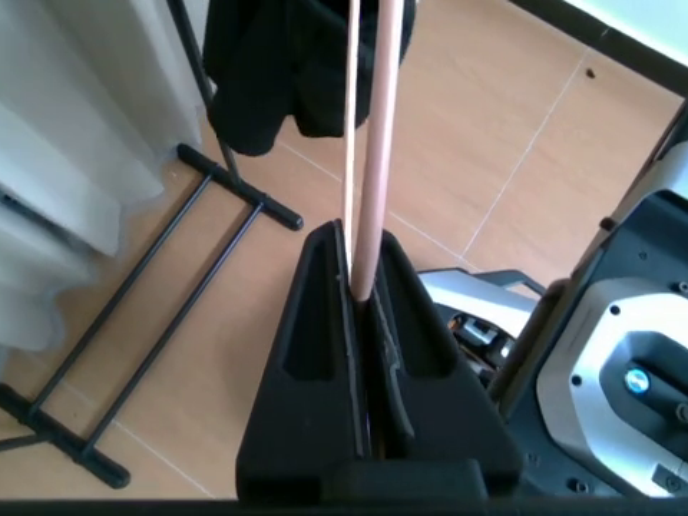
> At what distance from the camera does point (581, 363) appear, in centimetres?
33.8cm, roughly.
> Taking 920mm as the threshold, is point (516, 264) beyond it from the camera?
Yes
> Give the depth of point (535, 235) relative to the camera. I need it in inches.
Close to 52.5in.
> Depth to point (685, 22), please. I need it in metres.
The camera is 1.346m from point (685, 22).
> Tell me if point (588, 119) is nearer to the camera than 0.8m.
No
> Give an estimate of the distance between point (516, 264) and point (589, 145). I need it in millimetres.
Just about 449mm.
